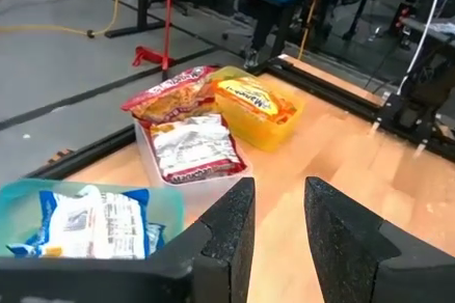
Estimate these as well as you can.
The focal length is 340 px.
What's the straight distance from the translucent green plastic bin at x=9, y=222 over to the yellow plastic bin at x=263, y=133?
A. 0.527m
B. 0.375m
B.
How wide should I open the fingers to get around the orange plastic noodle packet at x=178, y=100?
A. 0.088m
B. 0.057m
B.
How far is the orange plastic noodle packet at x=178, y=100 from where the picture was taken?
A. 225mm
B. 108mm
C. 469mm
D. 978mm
C.
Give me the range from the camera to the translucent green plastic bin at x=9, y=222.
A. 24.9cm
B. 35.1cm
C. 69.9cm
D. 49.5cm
B.
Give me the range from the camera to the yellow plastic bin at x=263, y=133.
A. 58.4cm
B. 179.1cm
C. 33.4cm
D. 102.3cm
A.
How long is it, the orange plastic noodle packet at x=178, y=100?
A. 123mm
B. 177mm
A.
